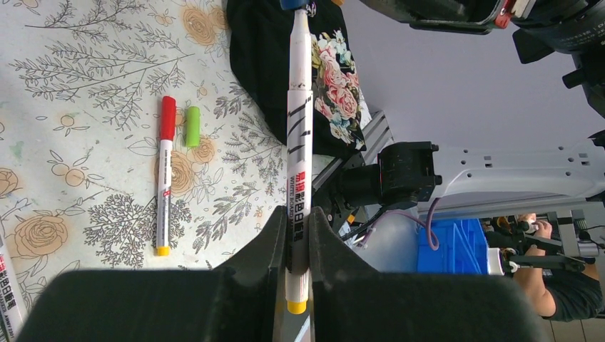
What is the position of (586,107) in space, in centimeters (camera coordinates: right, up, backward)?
(53.3, 12.4, -57.4)

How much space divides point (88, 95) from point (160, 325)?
267 millimetres

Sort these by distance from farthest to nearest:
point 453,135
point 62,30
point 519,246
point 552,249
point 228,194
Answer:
1. point 519,246
2. point 552,249
3. point 453,135
4. point 228,194
5. point 62,30

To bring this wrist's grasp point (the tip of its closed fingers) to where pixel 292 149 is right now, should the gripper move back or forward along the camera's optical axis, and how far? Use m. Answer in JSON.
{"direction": "back", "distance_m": 0.033}

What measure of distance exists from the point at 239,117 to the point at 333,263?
305 mm

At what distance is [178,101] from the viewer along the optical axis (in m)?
0.30

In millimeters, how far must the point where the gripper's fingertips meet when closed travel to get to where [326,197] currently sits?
311

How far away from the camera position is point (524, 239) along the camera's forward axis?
1.17m

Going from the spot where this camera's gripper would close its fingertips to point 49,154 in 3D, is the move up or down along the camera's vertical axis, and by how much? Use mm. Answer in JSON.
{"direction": "up", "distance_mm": 32}

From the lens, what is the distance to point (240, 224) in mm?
329

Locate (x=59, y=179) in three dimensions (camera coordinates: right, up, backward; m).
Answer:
(-0.169, -0.004, -0.210)

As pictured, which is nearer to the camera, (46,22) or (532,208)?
(46,22)

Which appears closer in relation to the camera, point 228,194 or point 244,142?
point 228,194

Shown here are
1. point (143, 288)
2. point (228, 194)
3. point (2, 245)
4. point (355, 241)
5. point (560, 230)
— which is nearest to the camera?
point (143, 288)

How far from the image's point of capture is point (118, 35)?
0.26m

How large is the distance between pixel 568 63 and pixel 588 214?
42.8 cm

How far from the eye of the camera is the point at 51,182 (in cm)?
20.6

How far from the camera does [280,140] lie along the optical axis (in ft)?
1.28

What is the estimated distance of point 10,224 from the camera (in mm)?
187

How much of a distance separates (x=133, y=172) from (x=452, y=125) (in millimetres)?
659

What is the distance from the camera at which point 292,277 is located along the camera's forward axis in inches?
4.72

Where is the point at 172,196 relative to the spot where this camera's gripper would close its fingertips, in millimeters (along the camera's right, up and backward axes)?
(-115, -1, -126)

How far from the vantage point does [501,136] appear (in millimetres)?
659

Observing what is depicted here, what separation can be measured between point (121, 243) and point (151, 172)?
0.207ft

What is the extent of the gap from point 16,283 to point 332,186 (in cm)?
36.9

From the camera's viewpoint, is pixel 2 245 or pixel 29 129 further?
pixel 29 129

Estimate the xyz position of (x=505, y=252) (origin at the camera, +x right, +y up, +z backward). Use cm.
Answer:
(83.5, -32.8, -125.9)
